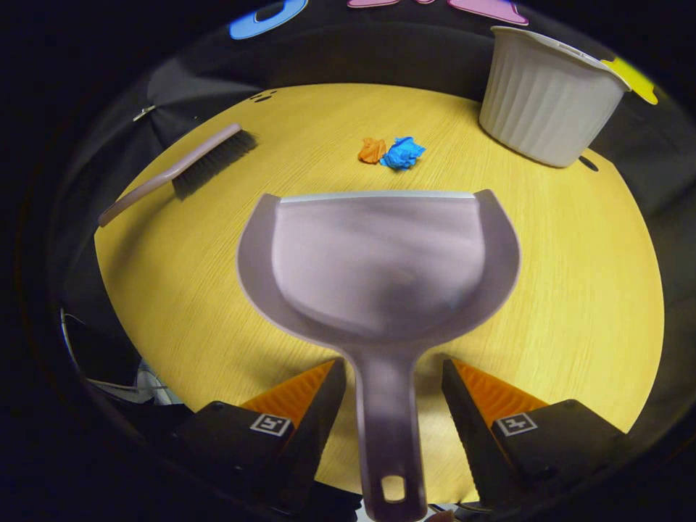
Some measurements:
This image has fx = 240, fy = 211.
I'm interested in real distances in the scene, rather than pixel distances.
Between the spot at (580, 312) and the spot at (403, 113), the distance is 17.1in.
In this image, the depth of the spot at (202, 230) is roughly 9.7in.
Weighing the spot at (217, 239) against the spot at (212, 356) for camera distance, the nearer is the spot at (212, 356).
